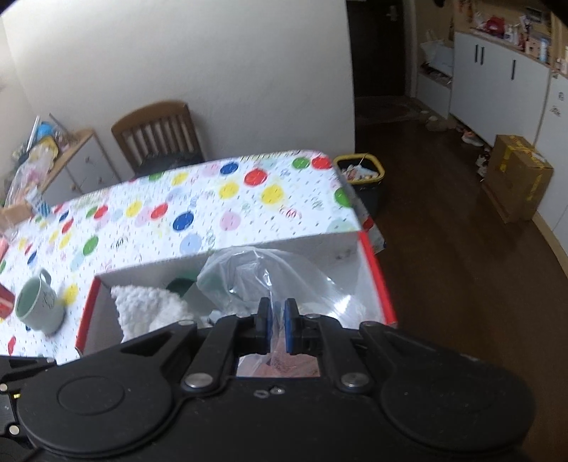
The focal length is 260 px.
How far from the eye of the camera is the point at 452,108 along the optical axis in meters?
1.726

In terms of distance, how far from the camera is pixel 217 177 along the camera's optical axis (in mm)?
498

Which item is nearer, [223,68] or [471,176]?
[223,68]

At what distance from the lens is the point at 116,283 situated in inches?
9.64

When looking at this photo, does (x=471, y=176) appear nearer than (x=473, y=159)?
Yes

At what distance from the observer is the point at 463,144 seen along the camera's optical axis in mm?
1708

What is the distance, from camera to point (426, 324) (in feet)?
3.041

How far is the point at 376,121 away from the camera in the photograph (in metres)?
2.053

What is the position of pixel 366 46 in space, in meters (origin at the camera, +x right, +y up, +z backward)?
(0.862, 1.920, -1.976)

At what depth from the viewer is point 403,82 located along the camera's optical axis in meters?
2.271

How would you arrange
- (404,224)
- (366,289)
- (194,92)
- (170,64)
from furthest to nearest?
(404,224) > (194,92) > (170,64) > (366,289)

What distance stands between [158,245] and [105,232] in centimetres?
16.7

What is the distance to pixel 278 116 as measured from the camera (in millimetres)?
1116

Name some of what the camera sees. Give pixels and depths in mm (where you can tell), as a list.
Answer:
- clear plastic zip bag [263, 277]
- wooden chair [156, 137]: 1111 mm
- carton [515, 178]
- bin [360, 174]: 1201 mm
- polka-dot cloth [199, 210]: 442 mm
- green mug [37, 306]

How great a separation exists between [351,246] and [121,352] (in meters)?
0.198

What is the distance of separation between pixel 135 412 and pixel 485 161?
216.7 centimetres

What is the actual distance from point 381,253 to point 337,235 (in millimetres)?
1074

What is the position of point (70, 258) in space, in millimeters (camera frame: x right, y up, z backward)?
(-435, -34, -428)
